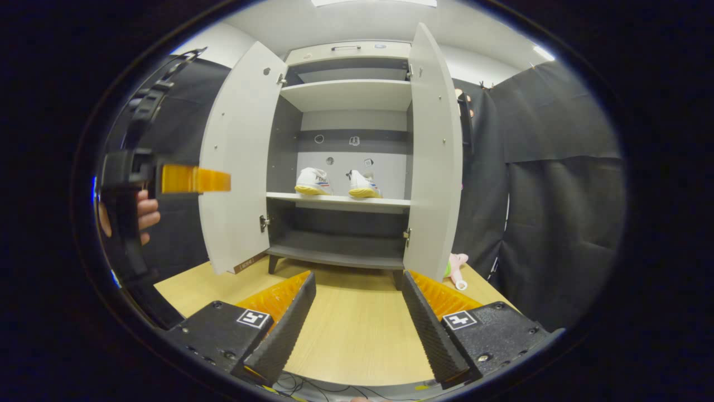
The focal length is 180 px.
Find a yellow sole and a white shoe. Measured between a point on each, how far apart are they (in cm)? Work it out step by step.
Yellow sole: at (363, 193), depth ≈ 47.4 cm
White shoe: at (313, 183), depth ≈ 47.9 cm
Difference in the image plane ≈ 14.0 cm
Depth difference = 47.9 - 47.4 = 0.5 cm
Straight-line distance = √(difference in the image plane² + depth difference²) = √(14.0² + 0.5²) = 14.0 cm
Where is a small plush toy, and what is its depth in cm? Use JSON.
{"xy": [457, 258], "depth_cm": 66.6}
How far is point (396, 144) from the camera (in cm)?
72.3
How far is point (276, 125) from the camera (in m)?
0.543
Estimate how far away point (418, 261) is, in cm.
36.9
